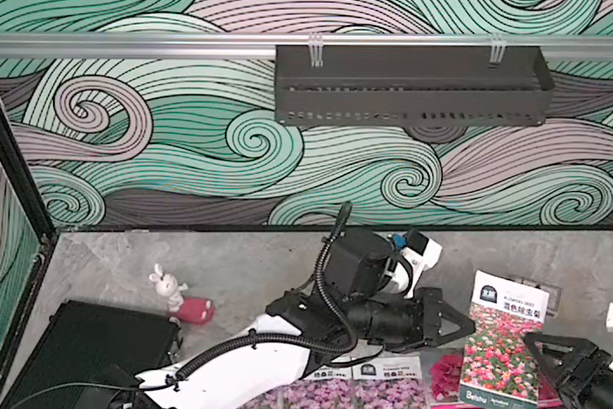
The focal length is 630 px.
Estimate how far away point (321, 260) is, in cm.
68.6
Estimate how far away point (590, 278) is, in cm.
116.2
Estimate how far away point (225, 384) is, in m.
0.550
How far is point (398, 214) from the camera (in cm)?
125.2
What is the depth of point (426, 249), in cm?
78.5
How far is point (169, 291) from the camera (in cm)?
105.2
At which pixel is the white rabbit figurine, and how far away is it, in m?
(168, 284), 1.047 m
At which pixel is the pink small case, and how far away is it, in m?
(193, 309), 1.102 m
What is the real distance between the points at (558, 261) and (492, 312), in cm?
44.5
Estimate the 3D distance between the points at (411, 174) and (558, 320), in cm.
37.5
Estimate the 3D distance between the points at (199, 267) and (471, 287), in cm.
55.6
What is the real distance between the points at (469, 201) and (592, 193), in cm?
23.8
